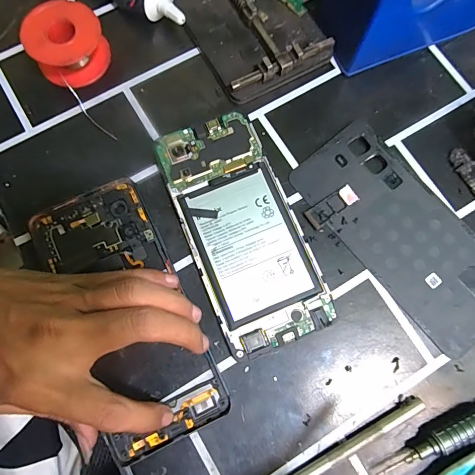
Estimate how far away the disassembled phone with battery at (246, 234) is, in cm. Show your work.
Opposite edges: (200, 125), (288, 342)
Actual span ~ 15.9 cm
Apparent span = sqrt((288 - 200)**2 + (342 - 125)**2) = 234 px
Focal length ~ 370 px
Depth = focal length * actual span / apparent span = 370 * 15.9 / 234 = 25.1 cm
